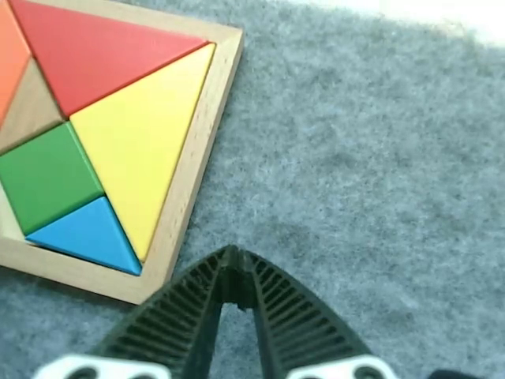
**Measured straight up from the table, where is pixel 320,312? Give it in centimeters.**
4.2 cm

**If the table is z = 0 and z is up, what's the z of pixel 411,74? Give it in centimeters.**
0.0 cm

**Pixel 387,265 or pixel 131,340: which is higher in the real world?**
pixel 131,340

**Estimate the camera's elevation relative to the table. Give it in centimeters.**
14.0 cm

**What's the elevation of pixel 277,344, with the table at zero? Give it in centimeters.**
5.2 cm

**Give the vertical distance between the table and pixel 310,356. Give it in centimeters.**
5.4 cm

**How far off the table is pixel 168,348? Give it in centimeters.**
5.3 cm

